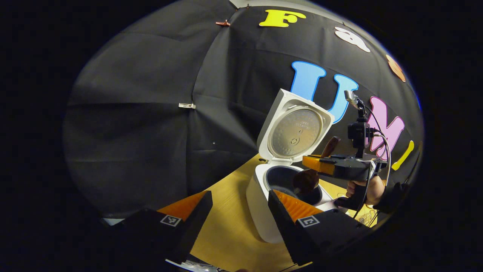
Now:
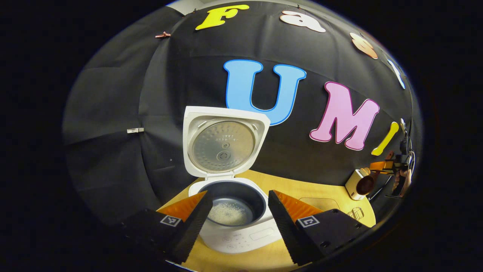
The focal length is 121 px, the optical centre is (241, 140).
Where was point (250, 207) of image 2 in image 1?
[300, 195]
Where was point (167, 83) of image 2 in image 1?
[228, 68]
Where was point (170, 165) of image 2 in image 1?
[211, 149]
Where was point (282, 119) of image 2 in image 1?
[336, 120]
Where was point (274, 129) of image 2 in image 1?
hidden
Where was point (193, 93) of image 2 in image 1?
[255, 82]
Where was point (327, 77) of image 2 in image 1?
[372, 92]
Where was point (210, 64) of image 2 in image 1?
[278, 60]
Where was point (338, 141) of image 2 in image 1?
[372, 149]
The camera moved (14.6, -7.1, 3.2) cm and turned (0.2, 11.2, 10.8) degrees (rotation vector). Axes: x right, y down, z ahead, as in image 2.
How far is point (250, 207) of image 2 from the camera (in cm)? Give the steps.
Same point in image 1: (300, 195)
Lens distortion: too large to triangulate
Depth ~ 37.0 cm
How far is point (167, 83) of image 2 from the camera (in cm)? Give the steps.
Same point in image 1: (228, 68)
Lens distortion: too large to triangulate
Depth ~ 52.0 cm
